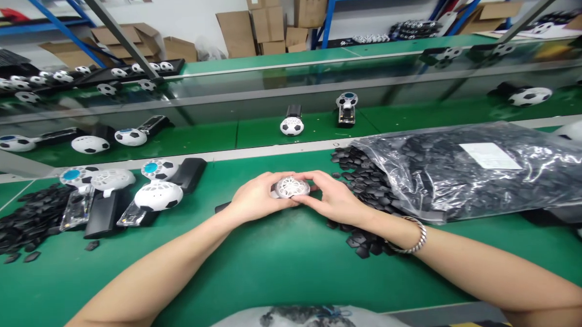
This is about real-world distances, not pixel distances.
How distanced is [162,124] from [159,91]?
459 millimetres

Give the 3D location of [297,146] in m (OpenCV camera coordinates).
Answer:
(0.017, -0.062, 0.412)

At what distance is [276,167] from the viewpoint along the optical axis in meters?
0.359

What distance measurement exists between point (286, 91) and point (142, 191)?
6.042ft

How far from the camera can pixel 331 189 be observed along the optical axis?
0.226 metres

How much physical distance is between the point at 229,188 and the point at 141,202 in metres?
0.142

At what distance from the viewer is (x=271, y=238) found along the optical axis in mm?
254

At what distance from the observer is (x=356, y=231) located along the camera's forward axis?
0.849 ft

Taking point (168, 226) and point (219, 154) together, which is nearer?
point (168, 226)

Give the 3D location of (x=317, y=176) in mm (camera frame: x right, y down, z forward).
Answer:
(40, 27, 239)

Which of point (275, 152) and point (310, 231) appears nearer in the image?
point (310, 231)

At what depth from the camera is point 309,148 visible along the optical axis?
0.401 m

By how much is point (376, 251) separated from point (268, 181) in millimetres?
219

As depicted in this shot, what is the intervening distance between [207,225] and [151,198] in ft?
0.379

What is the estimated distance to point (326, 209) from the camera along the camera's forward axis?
0.228m

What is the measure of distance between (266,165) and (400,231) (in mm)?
277

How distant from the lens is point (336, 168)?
35.5 cm

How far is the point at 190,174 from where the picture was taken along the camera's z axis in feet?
1.016

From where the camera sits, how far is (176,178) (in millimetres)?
305

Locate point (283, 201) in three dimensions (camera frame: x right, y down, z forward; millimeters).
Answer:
(-12, 77, 235)

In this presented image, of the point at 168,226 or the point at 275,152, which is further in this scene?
the point at 275,152
